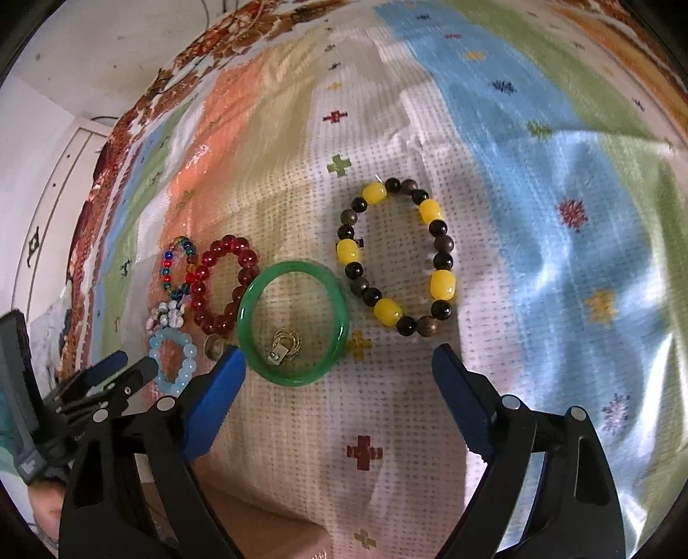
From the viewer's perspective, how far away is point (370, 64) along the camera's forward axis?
19.3cm

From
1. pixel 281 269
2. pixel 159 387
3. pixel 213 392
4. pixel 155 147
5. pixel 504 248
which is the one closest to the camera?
pixel 213 392

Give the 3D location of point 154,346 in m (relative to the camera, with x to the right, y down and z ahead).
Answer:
(-0.178, 0.061, 0.198)

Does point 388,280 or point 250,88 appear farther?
point 250,88

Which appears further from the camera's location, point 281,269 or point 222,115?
point 222,115

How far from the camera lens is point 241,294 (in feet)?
0.550

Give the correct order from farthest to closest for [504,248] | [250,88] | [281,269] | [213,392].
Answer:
[250,88], [281,269], [504,248], [213,392]

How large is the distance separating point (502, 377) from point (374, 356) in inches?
2.57

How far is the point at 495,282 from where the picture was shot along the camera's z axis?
4.54 inches

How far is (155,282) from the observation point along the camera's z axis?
0.771ft

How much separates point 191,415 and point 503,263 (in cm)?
14.6

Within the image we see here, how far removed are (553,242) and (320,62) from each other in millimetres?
306

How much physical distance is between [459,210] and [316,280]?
91mm

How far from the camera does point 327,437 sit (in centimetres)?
12.7

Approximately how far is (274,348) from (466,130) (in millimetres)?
184

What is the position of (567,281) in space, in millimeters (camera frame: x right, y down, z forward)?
(116, 0, 101)

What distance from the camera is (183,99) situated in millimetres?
427

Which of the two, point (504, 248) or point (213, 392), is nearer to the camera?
point (213, 392)

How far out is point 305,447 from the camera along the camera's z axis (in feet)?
0.424

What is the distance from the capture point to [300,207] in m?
0.171

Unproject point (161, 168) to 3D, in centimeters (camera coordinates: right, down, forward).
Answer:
(-29.5, -18.5, 32.8)

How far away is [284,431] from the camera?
0.136 meters

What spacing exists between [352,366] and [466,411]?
0.069 meters
